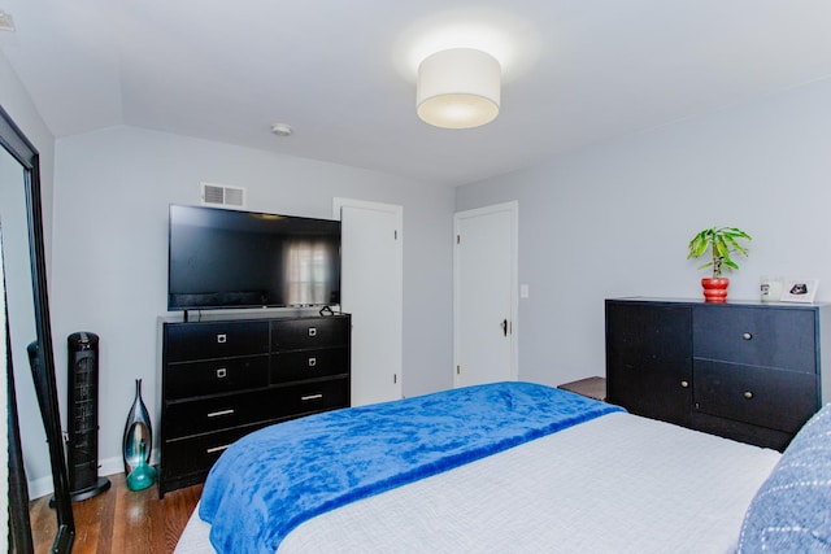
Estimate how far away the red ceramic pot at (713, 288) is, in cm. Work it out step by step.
Edge pixels: (700, 283), (729, 283)
True size ≈ 16.0 cm
Size in pixels = 729 - 700 = 29 px
Focal length ≈ 430 px
Distance from the camera = focal length * true size / size in pixels = 430 * 16.0 / 29 = 237.2 cm
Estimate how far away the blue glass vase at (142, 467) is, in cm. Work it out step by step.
Edge pixels: (144, 442), (128, 489)
True size ≈ 30.5 cm
Size in pixels = sqrt((144 - 128)^2 + (489 - 442)^2) = 50 px
Distance from the camera = focal length * true size / size in pixels = 430 * 30.5 / 50 = 262.3 cm
